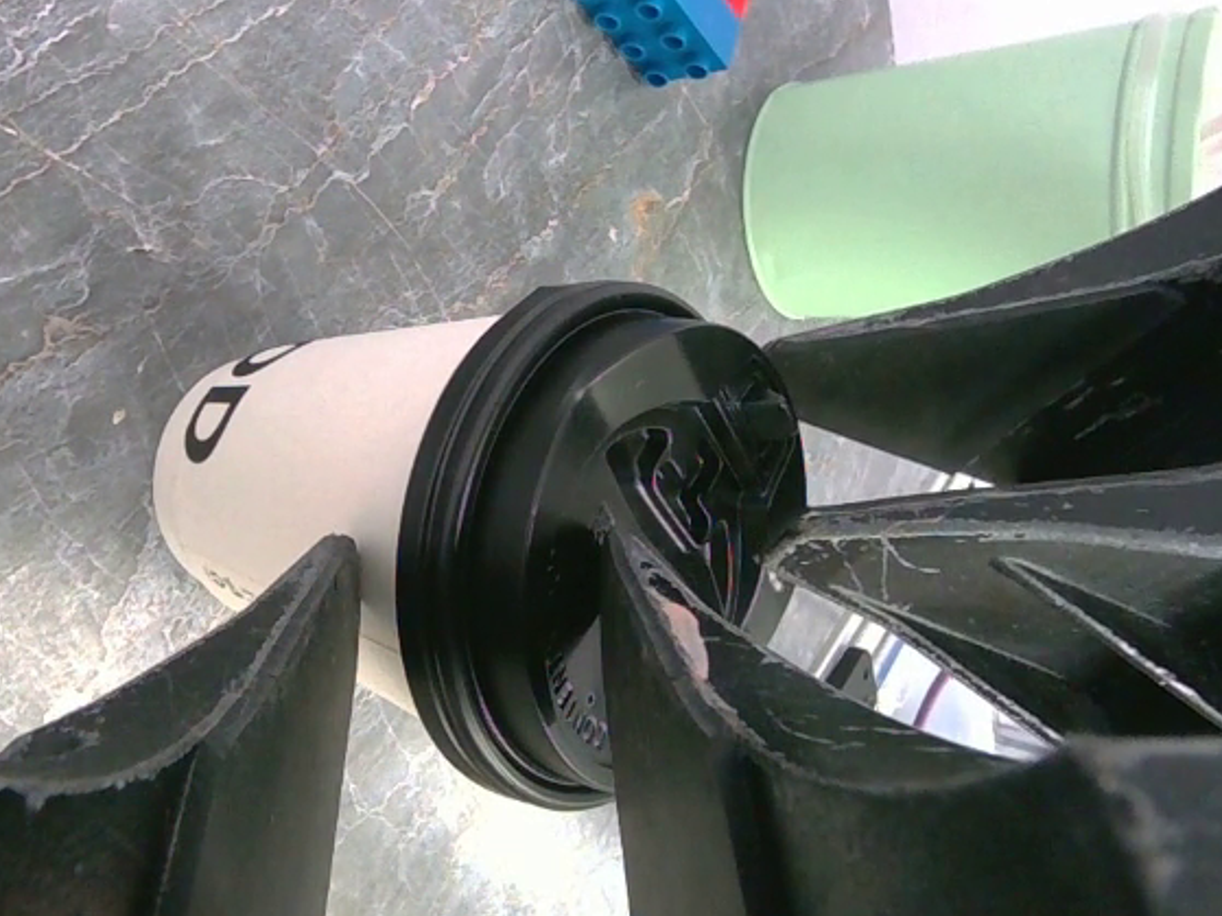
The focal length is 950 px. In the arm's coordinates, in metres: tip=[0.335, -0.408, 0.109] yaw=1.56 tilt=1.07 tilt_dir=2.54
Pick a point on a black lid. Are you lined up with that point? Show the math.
Black lid: pixel (611, 416)
Going straight down, the gripper lands at: (475, 558)
Offset right in the picture ≈ 0.011 m
Offset up in the picture ≈ 0.022 m
Picture right, in the arm's axes = (cos(yaw), sin(yaw)) = (cos(1.56), sin(1.56)) = (0.011, 1.000)
Picture up, in the arm's axes = (-sin(yaw), cos(yaw)) = (-1.000, 0.011)
Move = offset right × picture right + offset up × picture up = 0.011 × (0.011, 1.000) + 0.022 × (-1.000, 0.011) = (-0.022, 0.011) m
Goal = tip + move = (0.335, -0.408) + (-0.022, 0.011) = (0.313, -0.397) m
Length of the move = √((-0.022)² + 0.011²) = 0.025 m
Lined up (within 0.02 m)? 0.025 ≥ 0.02, so no
